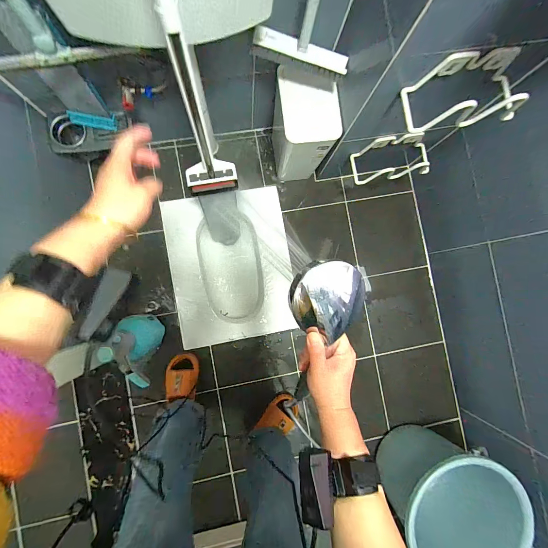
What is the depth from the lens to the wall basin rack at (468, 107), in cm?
58.9
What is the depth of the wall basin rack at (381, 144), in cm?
89.3
